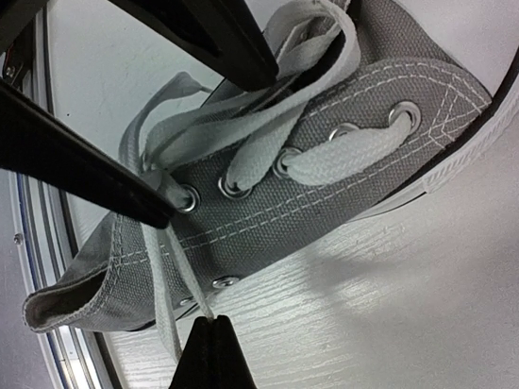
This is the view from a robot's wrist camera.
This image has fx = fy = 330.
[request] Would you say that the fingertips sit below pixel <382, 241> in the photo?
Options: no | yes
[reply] yes
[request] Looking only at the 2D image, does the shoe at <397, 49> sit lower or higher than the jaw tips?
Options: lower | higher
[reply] higher
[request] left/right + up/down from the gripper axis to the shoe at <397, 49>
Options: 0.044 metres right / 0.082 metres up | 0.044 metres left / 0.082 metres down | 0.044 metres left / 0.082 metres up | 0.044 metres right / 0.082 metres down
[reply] 0.044 metres right / 0.082 metres up
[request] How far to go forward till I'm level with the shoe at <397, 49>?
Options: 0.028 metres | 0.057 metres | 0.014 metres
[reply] 0.014 metres
